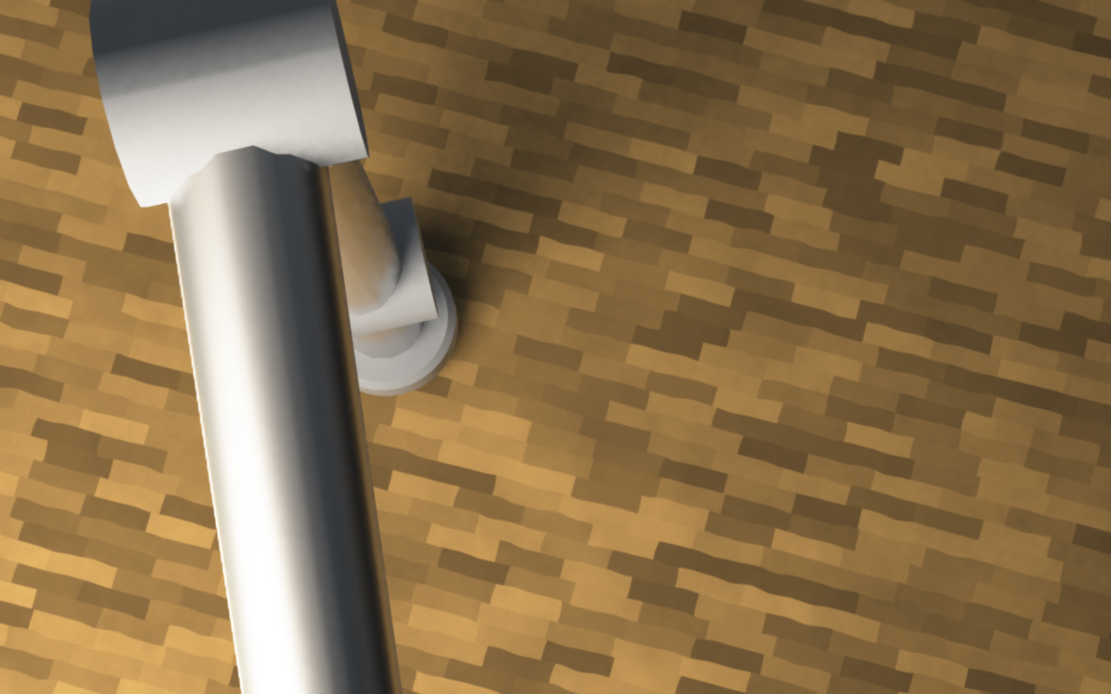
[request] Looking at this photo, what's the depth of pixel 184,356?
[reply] That's 120.4 centimetres.
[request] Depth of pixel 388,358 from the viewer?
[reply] Somewhere near 116.8 centimetres.
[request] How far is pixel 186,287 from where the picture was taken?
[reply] Somewhere near 60.9 centimetres.
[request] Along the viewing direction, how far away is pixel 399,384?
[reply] The depth is 116.8 centimetres.
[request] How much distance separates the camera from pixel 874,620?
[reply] That's 118.2 centimetres.
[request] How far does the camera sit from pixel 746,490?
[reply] Looks like 119.2 centimetres.
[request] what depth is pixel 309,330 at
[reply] The camera is 60.4 centimetres from pixel 309,330.
